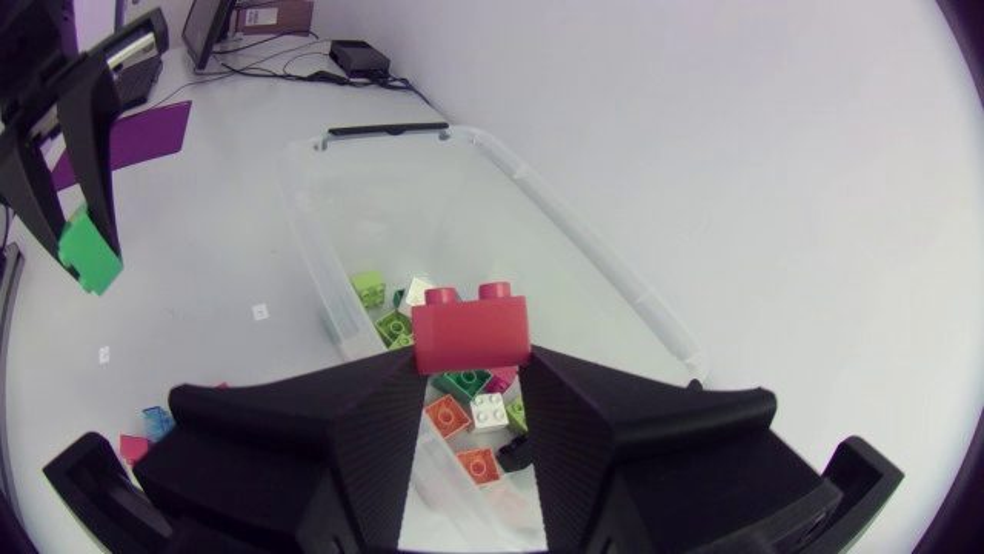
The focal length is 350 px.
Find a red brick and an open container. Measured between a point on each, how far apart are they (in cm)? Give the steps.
Red brick: at (471, 327), depth ~ 9.0 cm
Open container: at (569, 216), depth ~ 25.8 cm
Difference across the image ~ 8.7 cm
Depth difference = 25.8 - 9.0 = 16.8 cm
Distance = sqrt(difference across the image**2 + depth difference**2) = sqrt(8.7**2 + 16.8**2) = 18.9 cm
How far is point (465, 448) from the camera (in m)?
0.27
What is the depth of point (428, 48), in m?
0.76
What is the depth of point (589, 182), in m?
0.53
